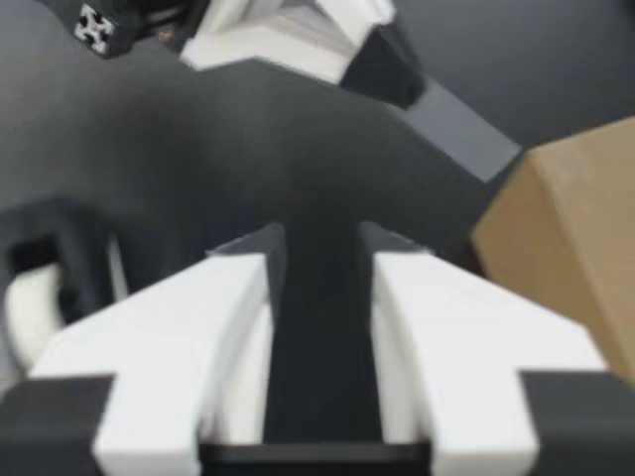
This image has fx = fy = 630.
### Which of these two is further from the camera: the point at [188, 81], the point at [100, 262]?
the point at [188, 81]

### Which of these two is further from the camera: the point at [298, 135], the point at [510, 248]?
the point at [298, 135]

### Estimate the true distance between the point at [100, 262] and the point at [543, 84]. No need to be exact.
around 308 mm

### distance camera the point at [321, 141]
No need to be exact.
around 413 mm

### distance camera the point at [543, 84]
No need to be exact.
around 425 mm

